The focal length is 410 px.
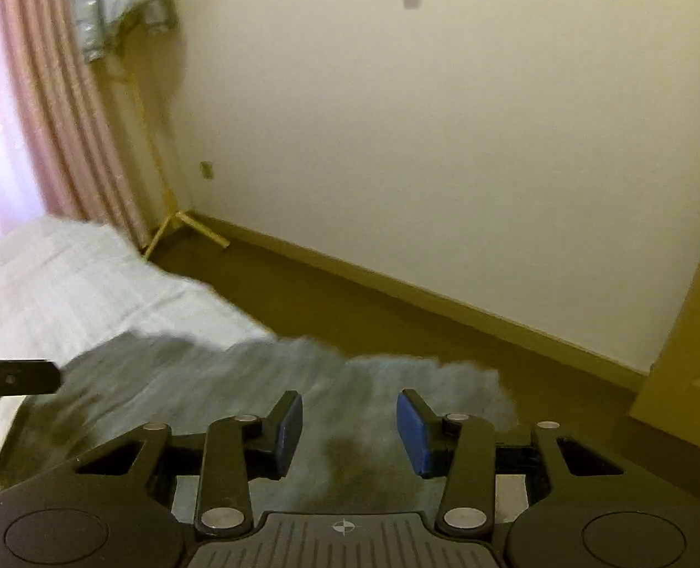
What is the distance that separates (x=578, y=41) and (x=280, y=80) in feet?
2.947

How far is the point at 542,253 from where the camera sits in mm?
999

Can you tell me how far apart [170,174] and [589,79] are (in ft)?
5.602

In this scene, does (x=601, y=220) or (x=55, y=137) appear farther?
(x=55, y=137)

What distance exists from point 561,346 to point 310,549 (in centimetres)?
120.5

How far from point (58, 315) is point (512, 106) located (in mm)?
1011

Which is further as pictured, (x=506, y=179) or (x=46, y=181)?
(x=46, y=181)

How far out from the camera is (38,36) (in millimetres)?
1009

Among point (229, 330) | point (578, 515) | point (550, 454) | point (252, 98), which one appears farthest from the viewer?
point (252, 98)

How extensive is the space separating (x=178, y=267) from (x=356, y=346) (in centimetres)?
93.2

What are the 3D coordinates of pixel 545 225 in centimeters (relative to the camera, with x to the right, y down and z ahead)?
(49.5, -15.2, 95.5)

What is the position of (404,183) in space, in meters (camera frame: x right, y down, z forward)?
(0.157, -0.287, 1.151)

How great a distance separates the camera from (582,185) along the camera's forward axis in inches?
33.08

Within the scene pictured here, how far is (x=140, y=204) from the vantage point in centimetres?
164.4

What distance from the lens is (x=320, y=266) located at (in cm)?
154.4

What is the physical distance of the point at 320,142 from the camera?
4.093 feet

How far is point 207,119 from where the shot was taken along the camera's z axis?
1.487 m

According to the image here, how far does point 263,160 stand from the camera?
4.708ft

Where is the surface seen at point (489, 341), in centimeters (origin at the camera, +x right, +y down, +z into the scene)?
(42.4, 17.1, 119.8)

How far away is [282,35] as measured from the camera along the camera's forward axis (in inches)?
43.19

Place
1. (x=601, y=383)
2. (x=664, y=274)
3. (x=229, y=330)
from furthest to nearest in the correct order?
(x=601, y=383), (x=664, y=274), (x=229, y=330)

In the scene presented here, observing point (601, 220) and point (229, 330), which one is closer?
point (229, 330)

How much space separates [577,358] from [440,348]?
0.420 meters
